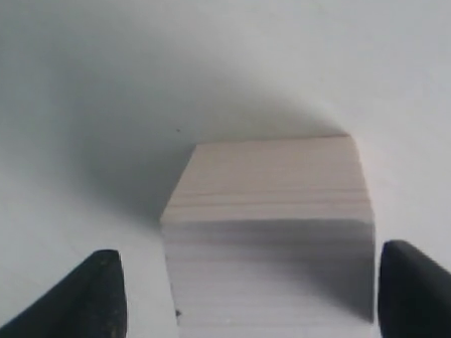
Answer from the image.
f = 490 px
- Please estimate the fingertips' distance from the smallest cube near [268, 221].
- 0.9 in.
